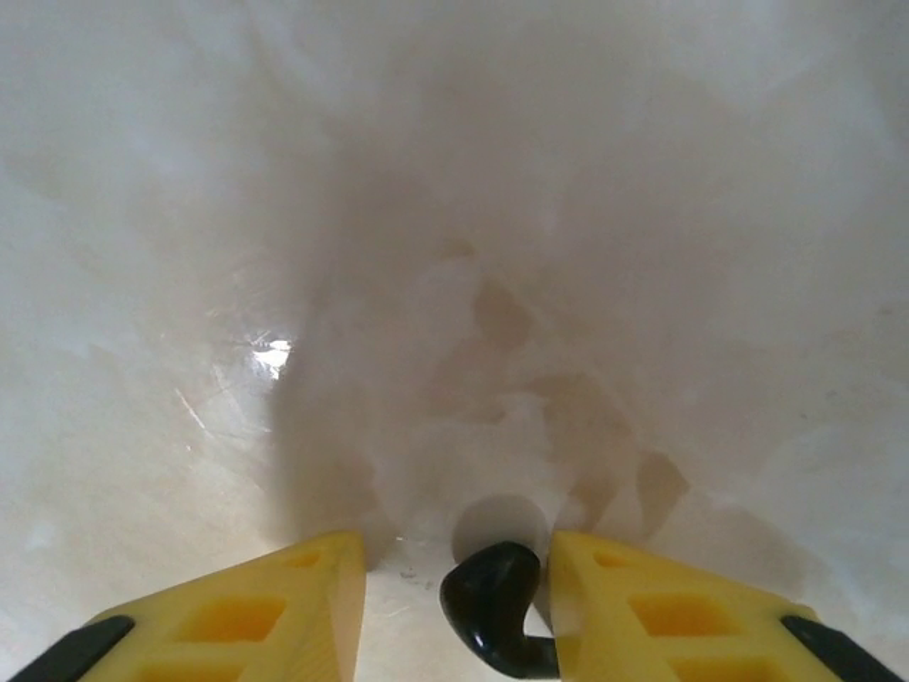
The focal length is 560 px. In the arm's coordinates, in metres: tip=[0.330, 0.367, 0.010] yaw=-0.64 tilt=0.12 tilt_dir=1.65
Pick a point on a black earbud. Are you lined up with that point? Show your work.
Black earbud: pixel (490, 600)
Spot straight below the gripper: (458, 558)
Offset right in the picture ≈ 0.005 m
Offset up in the picture ≈ -0.001 m
Picture right, in the arm's axes = (cos(yaw), sin(yaw)) = (cos(-0.64), sin(-0.64)) = (0.802, -0.597)
Picture up, in the arm's axes = (-sin(yaw), cos(yaw)) = (0.597, 0.802)
Move = offset right · picture right + offset up · picture up = 0.005 · (0.802, -0.597) + (-0.001) · (0.597, 0.802) = (0.003, -0.004) m
Target = tip + move = (0.330, 0.367) + (0.003, -0.004) = (0.333, 0.363) m
Length of the move = √(0.003² + (-0.004)²) = 0.005 m
Lined up (within 0.02 m)? 0.005 < 0.02, so yes
